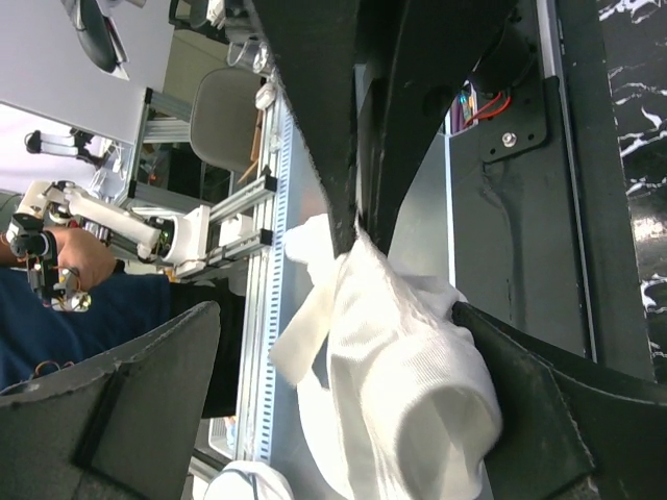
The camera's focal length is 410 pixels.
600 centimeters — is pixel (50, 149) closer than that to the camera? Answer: Yes.
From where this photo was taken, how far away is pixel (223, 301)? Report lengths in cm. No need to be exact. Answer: About 106 centimeters.
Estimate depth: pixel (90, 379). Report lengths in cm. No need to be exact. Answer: About 8 centimeters.
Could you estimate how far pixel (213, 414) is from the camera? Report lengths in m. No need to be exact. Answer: About 1.10 meters.
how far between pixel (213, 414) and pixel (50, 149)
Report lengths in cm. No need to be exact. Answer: About 243 centimeters.
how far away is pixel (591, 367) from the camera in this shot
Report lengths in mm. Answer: About 84 millimeters.
